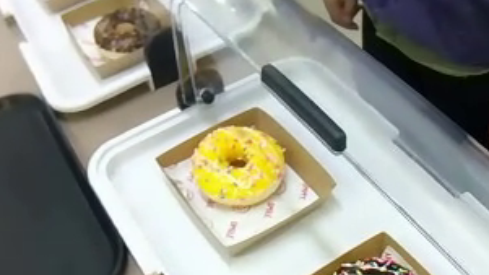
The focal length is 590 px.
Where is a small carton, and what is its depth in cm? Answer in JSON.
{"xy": [238, 226], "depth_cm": 56.1}
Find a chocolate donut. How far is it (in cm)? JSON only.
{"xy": [122, 31], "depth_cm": 75.9}
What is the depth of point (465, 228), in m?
0.548
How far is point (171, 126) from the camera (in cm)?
64.1
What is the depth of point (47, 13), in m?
0.832
